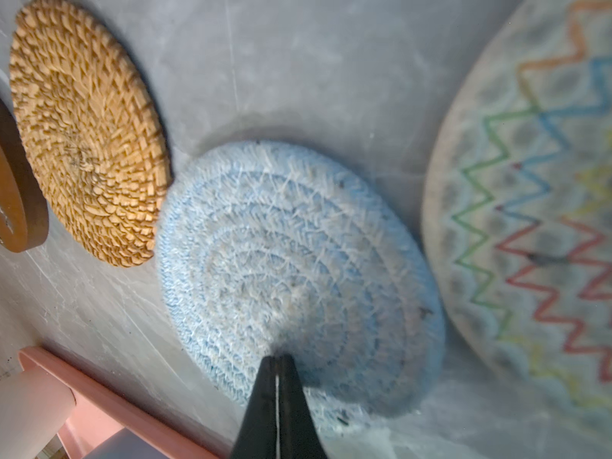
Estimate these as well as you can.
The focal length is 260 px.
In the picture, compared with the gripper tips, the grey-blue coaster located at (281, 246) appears higher.
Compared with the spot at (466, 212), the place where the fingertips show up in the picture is lower.
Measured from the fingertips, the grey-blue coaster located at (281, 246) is 4.7 centimeters away.
